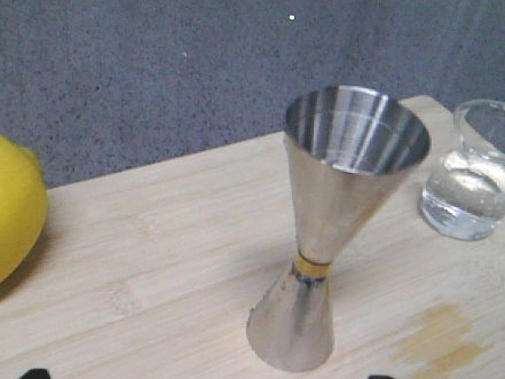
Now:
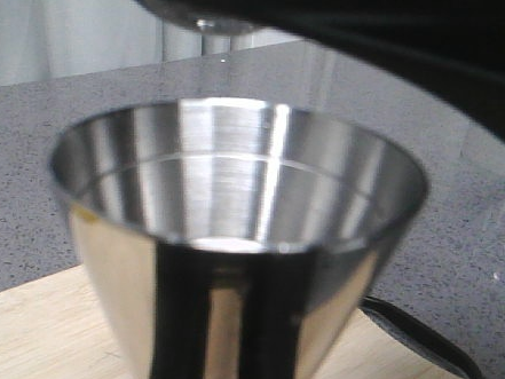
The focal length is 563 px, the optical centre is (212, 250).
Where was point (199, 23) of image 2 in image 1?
out of view
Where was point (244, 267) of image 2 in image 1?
moved
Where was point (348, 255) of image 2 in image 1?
moved
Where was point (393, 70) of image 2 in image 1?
moved
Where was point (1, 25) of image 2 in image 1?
out of view
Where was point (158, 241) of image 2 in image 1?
moved
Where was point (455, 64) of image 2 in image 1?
out of view
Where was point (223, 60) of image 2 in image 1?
out of view
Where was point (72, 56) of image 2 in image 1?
out of view
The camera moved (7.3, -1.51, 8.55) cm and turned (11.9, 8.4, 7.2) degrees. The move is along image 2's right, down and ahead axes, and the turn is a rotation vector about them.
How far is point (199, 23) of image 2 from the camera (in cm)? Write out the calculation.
Same point in image 1: out of view, so can't triangulate
Depth ≈ 10.5 cm
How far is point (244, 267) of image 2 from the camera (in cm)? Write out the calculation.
Same point in image 1: it moved, so can't triangulate
Depth ≈ 5.8 cm
